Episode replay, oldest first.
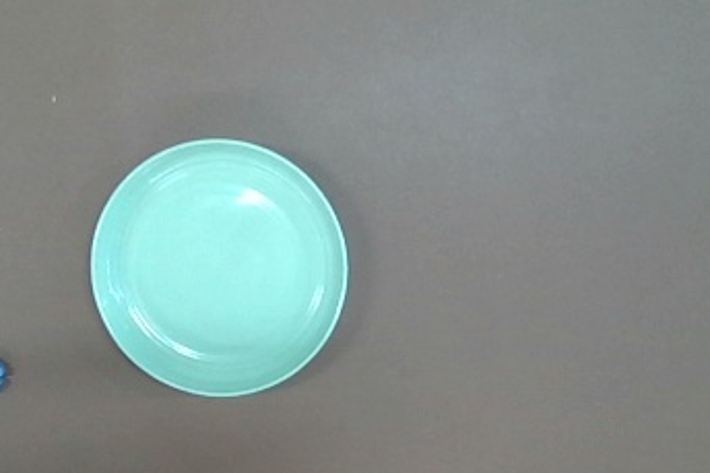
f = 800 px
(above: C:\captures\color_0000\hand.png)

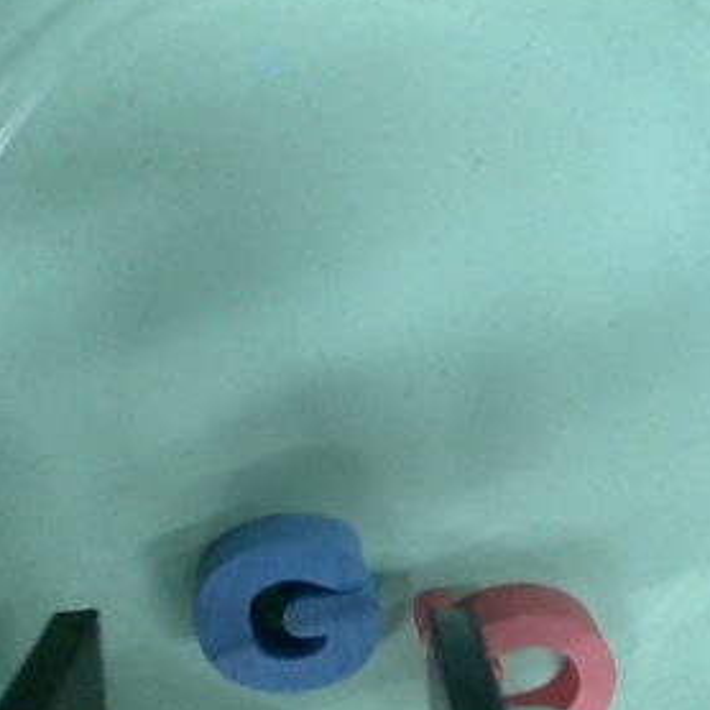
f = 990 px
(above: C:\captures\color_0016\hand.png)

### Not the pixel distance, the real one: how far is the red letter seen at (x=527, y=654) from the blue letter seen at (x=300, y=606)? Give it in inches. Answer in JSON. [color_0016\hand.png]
{"answer_in": 1.7}

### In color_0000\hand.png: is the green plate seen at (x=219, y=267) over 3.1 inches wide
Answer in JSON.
{"answer": true}

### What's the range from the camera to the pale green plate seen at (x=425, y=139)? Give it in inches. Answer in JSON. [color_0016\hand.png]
{"answer_in": 5.7}

